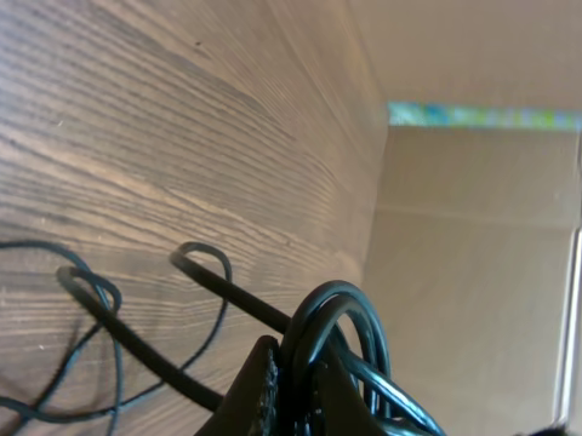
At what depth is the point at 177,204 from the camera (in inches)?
12.85

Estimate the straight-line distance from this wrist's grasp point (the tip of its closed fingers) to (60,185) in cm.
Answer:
20.2

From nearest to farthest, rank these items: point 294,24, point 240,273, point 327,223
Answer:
1. point 240,273
2. point 294,24
3. point 327,223

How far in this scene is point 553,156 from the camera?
2.708 ft

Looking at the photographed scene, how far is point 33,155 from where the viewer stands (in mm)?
218

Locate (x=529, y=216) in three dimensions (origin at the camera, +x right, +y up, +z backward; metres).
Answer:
(0.507, 0.004, -0.821)

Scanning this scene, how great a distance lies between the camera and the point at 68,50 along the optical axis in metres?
0.23

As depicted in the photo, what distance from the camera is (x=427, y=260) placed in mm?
884

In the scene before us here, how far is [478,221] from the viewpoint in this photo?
85.9 centimetres

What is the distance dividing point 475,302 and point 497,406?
0.683ft

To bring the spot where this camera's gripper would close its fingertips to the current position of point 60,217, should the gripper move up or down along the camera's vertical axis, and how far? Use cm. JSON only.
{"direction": "up", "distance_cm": 3.4}

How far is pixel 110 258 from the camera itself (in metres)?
0.27

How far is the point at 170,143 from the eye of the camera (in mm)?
310

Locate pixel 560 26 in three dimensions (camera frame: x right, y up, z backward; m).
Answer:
(0.398, 0.284, -0.566)

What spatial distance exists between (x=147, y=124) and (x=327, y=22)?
1.212ft

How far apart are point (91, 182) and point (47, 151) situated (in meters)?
0.03

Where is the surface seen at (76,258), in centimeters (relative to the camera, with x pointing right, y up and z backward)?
(-13.4, -2.6, -24.9)

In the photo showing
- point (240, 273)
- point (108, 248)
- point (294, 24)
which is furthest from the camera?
point (294, 24)

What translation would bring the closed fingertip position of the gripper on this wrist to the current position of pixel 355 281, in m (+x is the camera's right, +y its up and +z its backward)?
(0.144, -0.109, -0.787)

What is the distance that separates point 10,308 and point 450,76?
78.7cm

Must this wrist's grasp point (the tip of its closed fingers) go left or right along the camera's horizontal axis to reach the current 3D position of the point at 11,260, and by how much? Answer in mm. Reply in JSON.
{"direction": "left", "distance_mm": 152}

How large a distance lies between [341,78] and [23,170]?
1.665 ft

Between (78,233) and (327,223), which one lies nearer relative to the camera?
(78,233)

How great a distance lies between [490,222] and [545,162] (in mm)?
171

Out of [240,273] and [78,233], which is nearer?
[78,233]

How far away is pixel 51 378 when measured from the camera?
0.801ft
